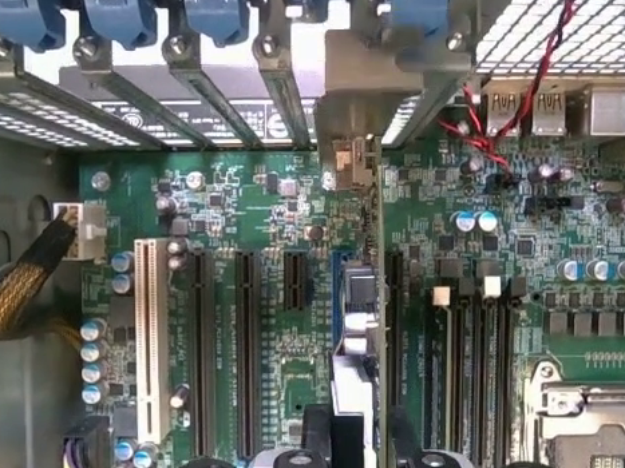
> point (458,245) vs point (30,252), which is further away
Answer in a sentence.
Point (458,245) is the more distant one.
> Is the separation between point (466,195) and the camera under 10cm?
Nope.
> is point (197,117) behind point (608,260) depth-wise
Nope.
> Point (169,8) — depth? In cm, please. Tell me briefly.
Looks like 11.8cm.
